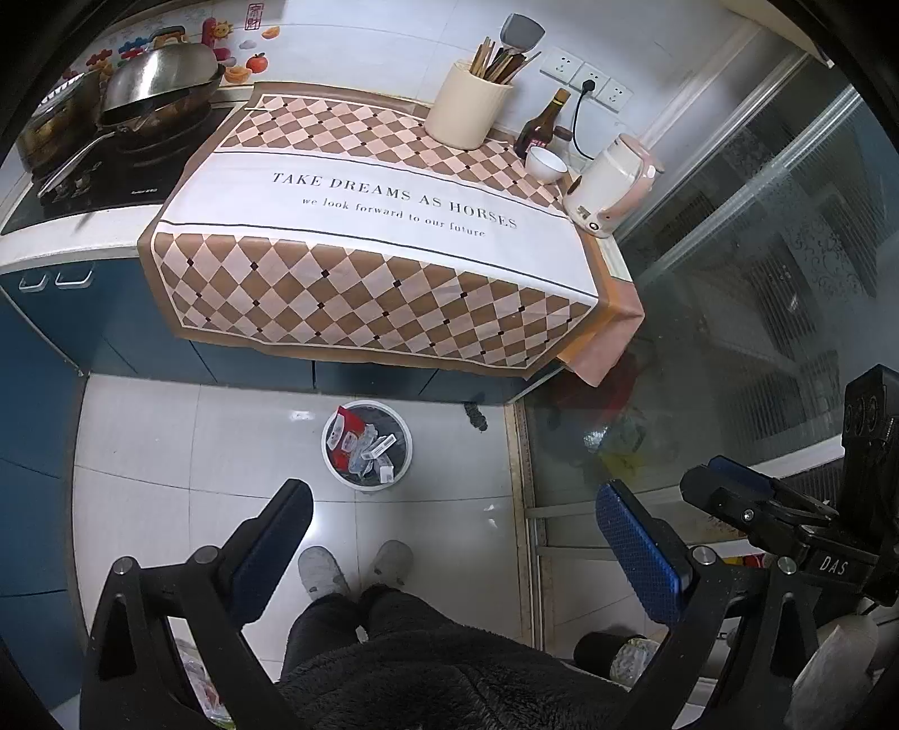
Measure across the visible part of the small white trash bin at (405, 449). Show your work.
Physical span ≈ 24.3 cm
Edges: (321, 446), (413, 446)
Span in the image = 413 − 321 = 92 px
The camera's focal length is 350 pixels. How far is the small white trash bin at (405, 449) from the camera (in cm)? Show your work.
Distance = focal length × physical span ÷ span in the image = 350 × 24.3 ÷ 92 = 92.4 cm
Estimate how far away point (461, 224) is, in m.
0.563
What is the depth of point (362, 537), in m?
0.947
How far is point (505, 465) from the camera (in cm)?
122.2
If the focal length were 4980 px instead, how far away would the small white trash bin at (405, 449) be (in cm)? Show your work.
Distance = focal length × physical span ÷ span in the image = 4980 × 24.3 ÷ 92 = 1315.4 cm
